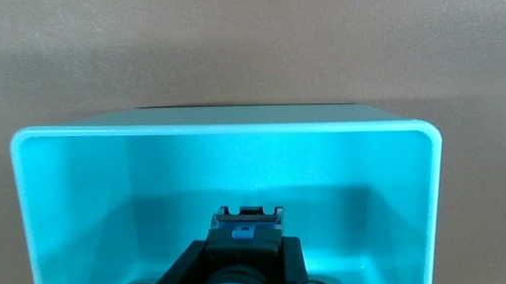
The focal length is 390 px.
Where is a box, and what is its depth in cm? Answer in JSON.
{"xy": [118, 189], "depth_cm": 19.0}
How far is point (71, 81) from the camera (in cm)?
19.7
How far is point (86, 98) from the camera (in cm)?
19.8
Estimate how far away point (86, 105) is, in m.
0.199
